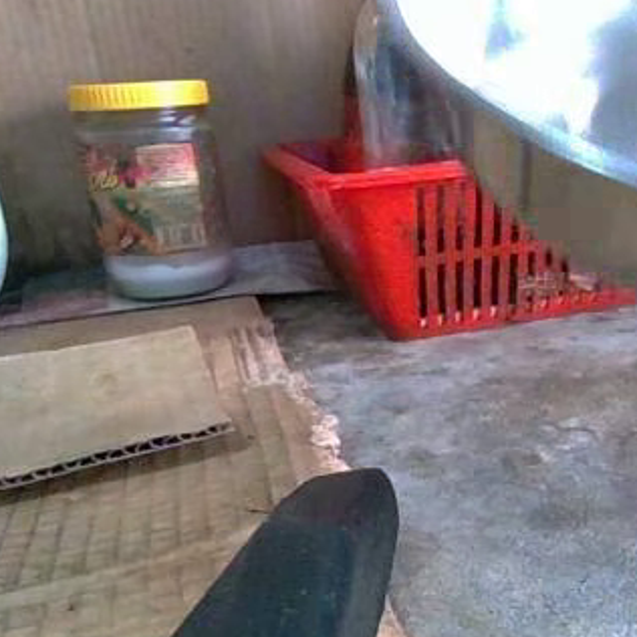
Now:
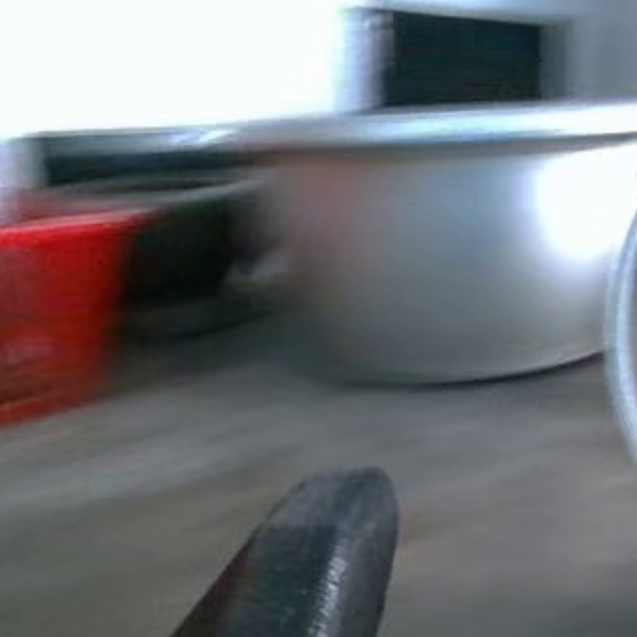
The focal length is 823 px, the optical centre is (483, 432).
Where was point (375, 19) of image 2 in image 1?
out of view
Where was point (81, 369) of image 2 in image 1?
out of view
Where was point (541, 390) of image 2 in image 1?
out of view
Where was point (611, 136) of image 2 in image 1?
out of view
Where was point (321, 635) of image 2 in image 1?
on the gripper
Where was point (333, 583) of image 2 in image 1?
on the gripper
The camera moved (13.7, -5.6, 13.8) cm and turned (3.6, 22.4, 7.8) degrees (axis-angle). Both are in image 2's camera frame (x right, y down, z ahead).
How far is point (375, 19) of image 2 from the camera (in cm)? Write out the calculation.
In image 1: out of view, so can't triangulate
Depth ≈ 74.8 cm
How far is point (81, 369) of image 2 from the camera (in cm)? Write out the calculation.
In image 1: out of view, so can't triangulate
Depth ≈ 36.3 cm
